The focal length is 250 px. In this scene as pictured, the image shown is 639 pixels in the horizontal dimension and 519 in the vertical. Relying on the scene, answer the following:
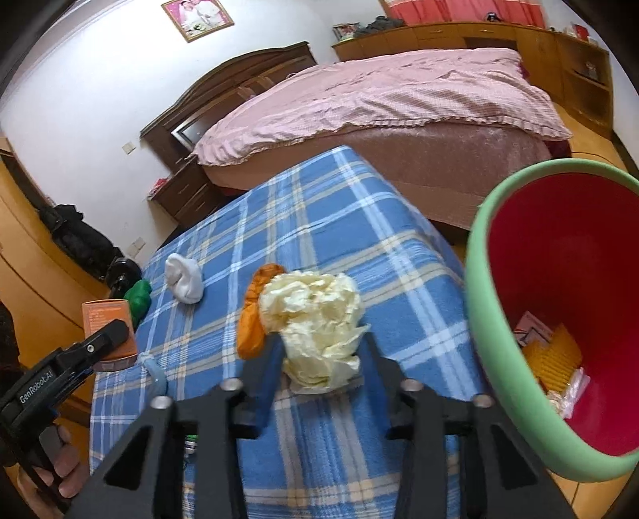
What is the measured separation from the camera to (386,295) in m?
0.157

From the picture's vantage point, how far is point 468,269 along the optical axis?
0.393 feet

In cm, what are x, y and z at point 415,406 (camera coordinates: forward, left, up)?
(6.6, -3.0, -4.1)

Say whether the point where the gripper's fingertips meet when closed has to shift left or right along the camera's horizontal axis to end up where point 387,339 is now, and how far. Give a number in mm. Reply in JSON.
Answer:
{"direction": "right", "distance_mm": 39}

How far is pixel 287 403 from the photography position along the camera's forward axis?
0.463 feet

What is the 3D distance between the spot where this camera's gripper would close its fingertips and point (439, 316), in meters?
0.071

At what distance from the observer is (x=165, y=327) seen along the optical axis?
25.5cm

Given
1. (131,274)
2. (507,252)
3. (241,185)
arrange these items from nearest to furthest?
1. (507,252)
2. (131,274)
3. (241,185)

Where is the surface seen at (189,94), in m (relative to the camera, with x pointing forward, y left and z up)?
(1.408, 1.094, 1.535)

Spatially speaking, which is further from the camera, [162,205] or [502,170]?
[162,205]

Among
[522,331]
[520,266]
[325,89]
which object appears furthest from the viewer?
[325,89]

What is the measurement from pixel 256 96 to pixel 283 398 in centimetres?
233.9

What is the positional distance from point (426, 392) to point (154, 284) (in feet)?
1.371

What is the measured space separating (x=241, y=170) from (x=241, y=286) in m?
1.206

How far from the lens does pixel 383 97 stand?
0.574m

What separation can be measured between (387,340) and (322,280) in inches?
2.07

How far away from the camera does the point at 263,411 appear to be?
0.074m

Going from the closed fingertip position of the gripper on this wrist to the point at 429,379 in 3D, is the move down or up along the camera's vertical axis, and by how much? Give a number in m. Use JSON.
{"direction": "down", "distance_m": 0.018}

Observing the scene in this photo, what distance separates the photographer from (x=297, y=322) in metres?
0.121

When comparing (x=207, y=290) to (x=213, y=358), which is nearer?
(x=213, y=358)

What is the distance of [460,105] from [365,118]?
0.943ft

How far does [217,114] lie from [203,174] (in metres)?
0.637

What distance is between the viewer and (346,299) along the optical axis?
12.9cm

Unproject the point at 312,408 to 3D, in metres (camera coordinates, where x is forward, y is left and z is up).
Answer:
(0.133, 0.005, -0.079)

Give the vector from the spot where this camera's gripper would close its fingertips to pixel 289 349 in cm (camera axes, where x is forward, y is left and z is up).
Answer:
(-1.5, 1.6, 0.2)

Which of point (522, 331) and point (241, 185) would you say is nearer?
point (522, 331)

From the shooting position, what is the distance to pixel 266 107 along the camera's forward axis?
1.385 m
